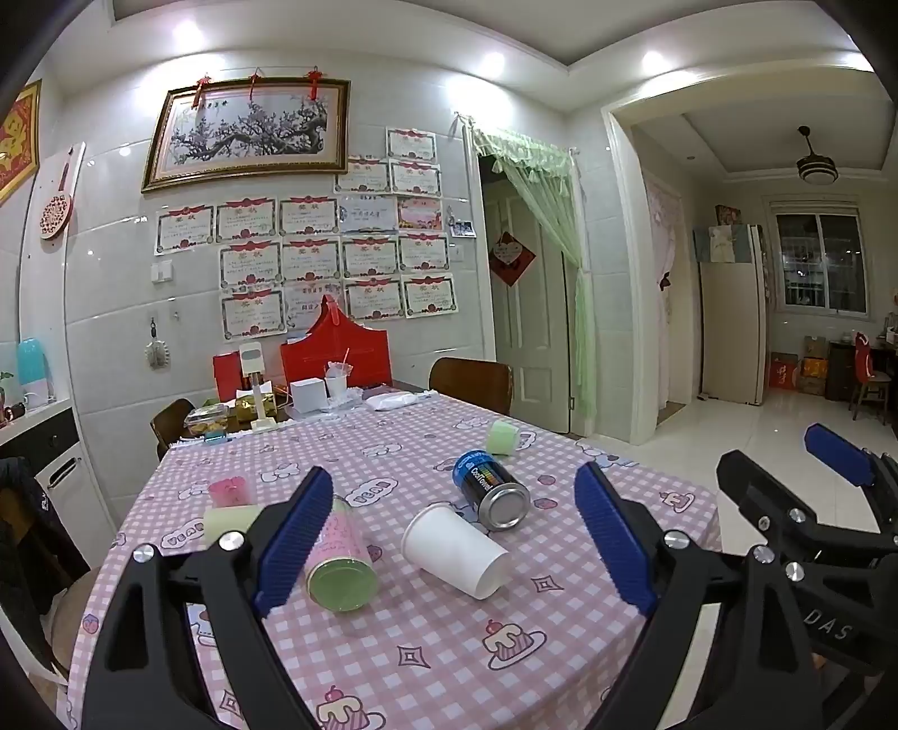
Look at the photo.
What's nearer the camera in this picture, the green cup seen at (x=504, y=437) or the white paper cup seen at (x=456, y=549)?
That would be the white paper cup.
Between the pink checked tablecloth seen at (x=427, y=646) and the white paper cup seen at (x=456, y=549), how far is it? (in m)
Straight line: 0.094 m.
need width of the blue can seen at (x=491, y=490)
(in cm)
5.9 cm, roughly.
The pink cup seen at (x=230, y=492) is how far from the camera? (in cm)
That's 36.5 cm.
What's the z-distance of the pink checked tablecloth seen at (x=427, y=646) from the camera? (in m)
Depth: 0.217 m.
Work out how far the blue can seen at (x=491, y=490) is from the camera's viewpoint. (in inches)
The depth is 14.3 in.
